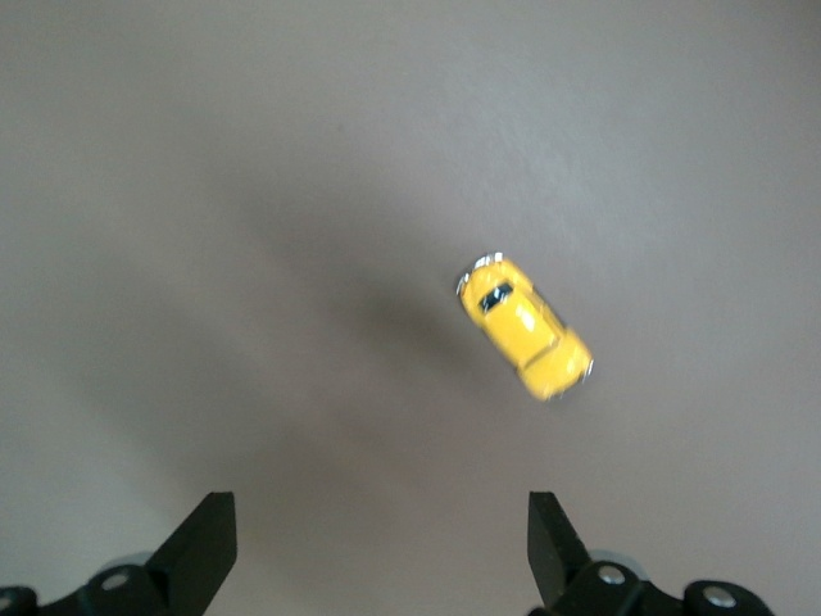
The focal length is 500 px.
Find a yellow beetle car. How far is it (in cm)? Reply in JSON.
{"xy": [552, 359], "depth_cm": 31.8}
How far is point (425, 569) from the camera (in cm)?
42.3
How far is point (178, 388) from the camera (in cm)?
40.9
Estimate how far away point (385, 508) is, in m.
0.41
